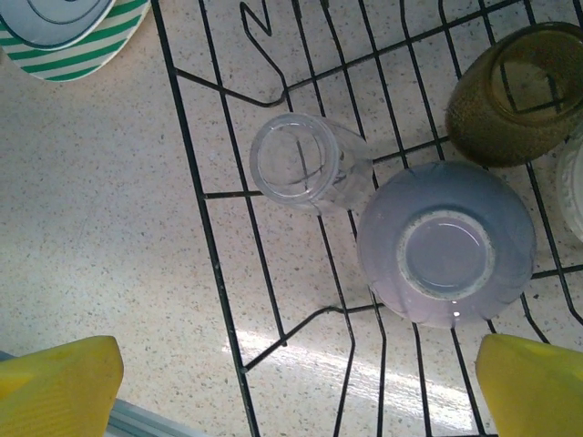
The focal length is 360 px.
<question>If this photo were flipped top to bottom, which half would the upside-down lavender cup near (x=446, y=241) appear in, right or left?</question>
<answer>right</answer>
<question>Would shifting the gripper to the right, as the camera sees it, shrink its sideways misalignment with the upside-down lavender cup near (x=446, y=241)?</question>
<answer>yes</answer>
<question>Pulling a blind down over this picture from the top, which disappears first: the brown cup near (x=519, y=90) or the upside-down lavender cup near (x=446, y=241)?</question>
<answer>the brown cup</answer>
